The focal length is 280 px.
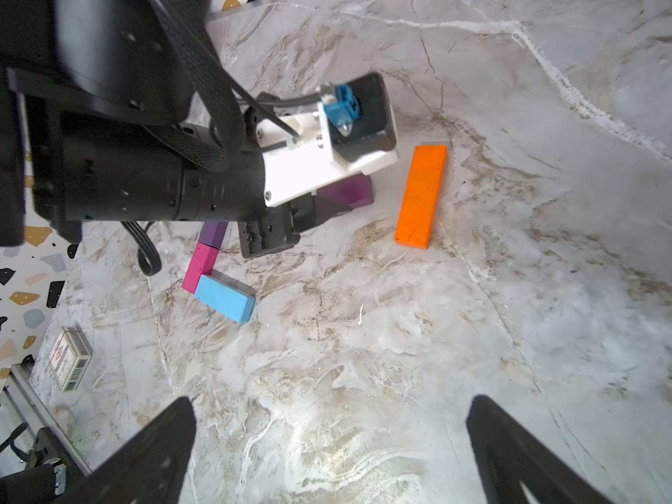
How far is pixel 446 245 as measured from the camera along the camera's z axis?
0.813 ft

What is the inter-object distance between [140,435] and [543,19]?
1.258 ft

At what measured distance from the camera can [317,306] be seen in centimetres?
29.0

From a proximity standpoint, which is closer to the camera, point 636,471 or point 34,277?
point 636,471

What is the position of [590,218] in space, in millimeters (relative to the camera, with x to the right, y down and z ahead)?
(186, -23, 208)

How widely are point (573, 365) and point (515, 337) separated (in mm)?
35

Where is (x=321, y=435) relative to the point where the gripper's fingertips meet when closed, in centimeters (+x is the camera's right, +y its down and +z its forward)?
(-1.3, 10.6, 16.4)

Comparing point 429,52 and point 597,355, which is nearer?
point 597,355

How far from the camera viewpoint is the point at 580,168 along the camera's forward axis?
0.715ft

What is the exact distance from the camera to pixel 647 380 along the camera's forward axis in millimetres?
178

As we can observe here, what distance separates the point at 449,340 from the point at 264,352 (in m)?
0.188

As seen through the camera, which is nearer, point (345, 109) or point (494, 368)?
point (345, 109)

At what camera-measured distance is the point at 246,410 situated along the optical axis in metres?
0.300

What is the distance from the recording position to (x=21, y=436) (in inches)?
18.98

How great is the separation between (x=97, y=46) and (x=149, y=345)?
1.278 feet

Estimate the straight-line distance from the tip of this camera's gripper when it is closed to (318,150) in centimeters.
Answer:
13.3

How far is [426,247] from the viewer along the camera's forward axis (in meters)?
0.246

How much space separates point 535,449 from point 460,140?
0.815ft

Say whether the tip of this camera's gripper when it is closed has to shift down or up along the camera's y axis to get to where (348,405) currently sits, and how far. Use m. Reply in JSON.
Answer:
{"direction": "down", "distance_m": 0.078}

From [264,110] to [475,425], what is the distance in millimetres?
161

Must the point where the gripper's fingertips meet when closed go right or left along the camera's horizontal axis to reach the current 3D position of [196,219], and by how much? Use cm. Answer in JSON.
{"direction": "left", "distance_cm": 8.4}

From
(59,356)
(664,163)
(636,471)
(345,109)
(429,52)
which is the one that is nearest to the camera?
(345,109)

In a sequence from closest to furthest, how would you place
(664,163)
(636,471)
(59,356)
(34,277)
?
(636,471) → (664,163) → (59,356) → (34,277)

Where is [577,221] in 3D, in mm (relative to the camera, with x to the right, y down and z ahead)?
(179, -21, 211)

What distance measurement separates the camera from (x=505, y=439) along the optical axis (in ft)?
0.253

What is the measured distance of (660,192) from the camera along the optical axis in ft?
0.639

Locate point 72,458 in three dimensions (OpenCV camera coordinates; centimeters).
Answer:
(-38.7, 28.3, 41.1)
